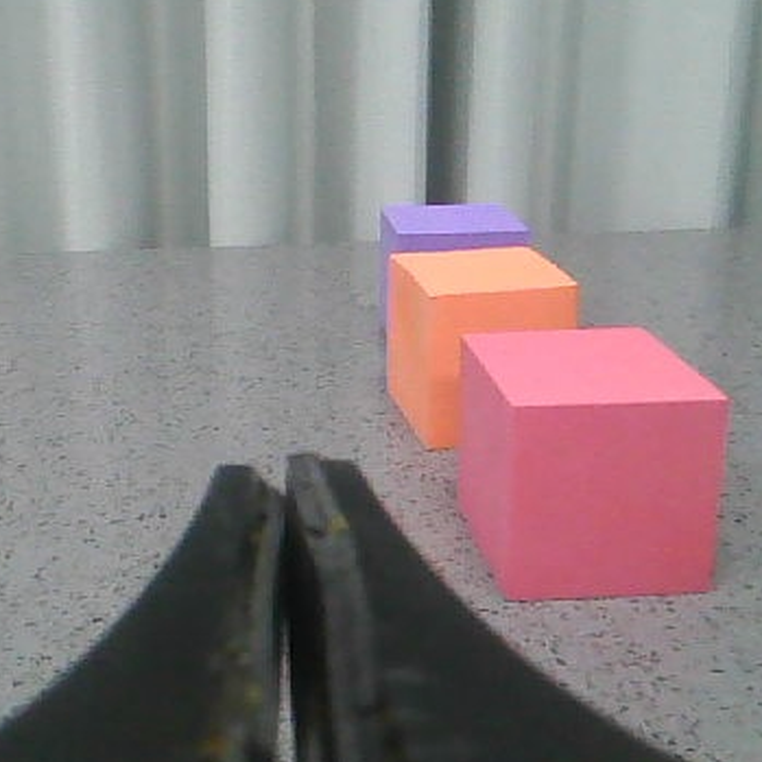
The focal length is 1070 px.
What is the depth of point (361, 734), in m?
0.071
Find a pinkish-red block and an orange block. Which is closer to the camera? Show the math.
Pinkish-red block: pixel (592, 448), depth ≈ 29.4 cm
Orange block: pixel (450, 295), depth ≈ 38.9 cm
Depths: 29.4 < 38.9
Closer: pinkish-red block
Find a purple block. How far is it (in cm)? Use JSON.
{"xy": [413, 228], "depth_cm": 49.5}
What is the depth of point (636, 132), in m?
0.735
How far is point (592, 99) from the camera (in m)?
0.734
